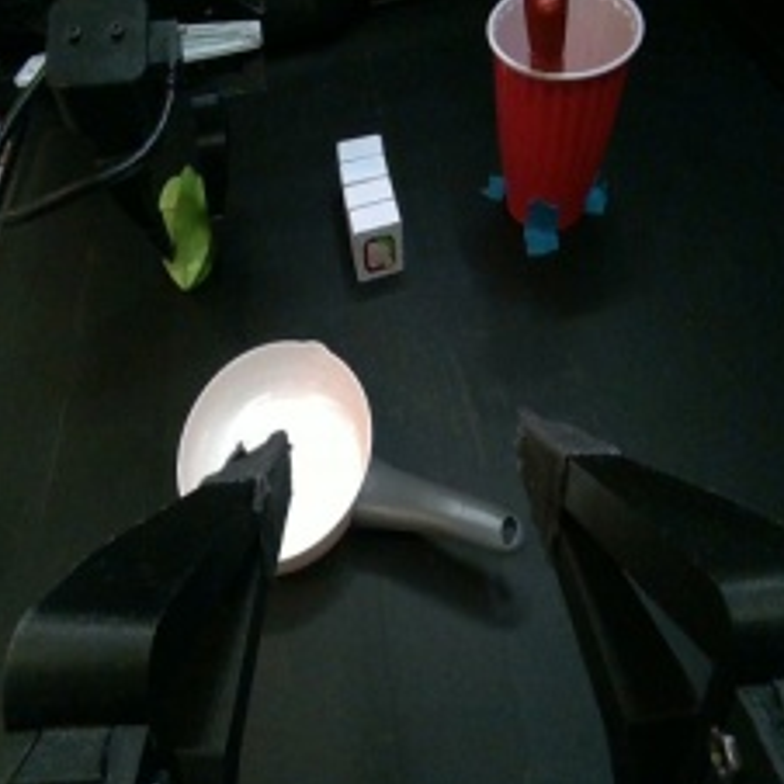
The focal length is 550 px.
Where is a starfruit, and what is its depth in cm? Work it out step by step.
Location: (185, 220)
Endpoints: (167, 229), (208, 225)
Span in pixels = sqrt((208 - 167)^2 + (229 - 225)^2) = 41 px
True span ≈ 3.4 cm
Distance from the camera = focal length * true span / span in pixels = 550 * 3.4 / 41 = 45.6 cm
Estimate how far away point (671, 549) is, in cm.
8.2
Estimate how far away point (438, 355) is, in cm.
39.5
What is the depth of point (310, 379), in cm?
37.2
